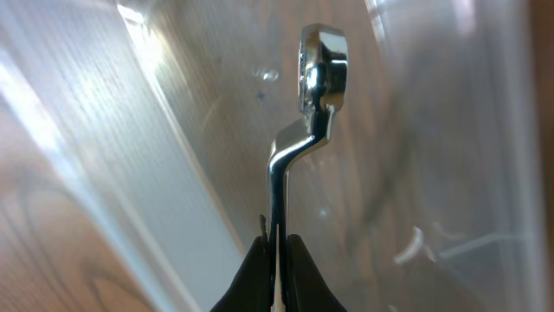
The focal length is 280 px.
What is the Euclidean distance between pixel (x=184, y=110) and pixel (x=24, y=291)?
(A) 24.6 cm (B) 36.3 cm
A
What is the direct line distance between pixel (x=526, y=16) and pixel (x=157, y=283)?
(A) 11.6 cm (B) 20.6 cm (C) 36.4 cm (D) 6.6 cm
C
What's the as-the-crow-flies distance from pixel (x=552, y=137) to pixel (x=247, y=260)?
(A) 126.9 cm (B) 45.3 cm (C) 75.9 cm (D) 27.1 cm
D
Hey, which is nearer the camera, pixel (x=247, y=260) or pixel (x=526, y=16)?
(A) pixel (x=247, y=260) (B) pixel (x=526, y=16)
A
